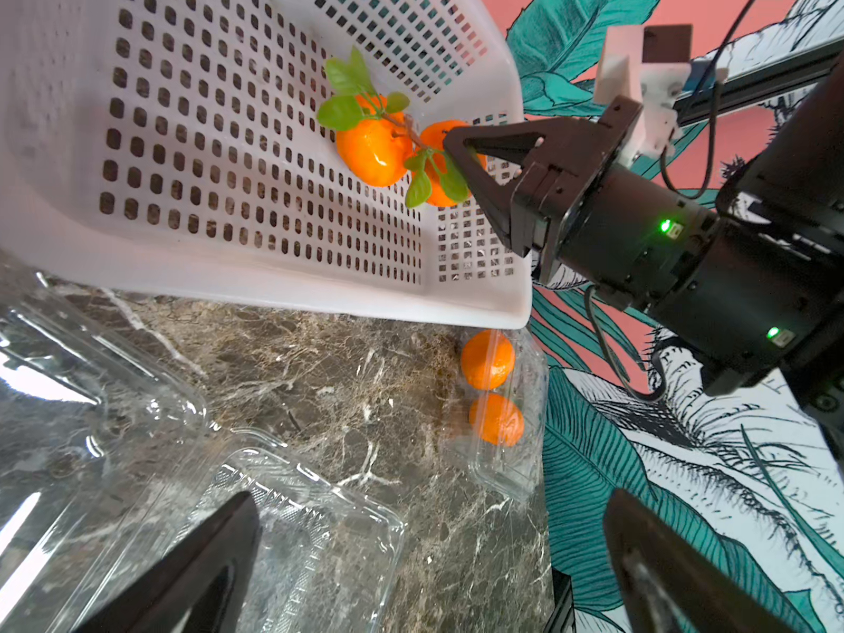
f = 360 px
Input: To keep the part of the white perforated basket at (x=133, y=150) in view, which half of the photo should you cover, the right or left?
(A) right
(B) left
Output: (A) right
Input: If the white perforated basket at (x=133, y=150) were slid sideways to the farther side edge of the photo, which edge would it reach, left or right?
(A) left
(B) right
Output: (B) right
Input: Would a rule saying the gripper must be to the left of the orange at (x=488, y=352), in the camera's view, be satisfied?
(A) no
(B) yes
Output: (B) yes
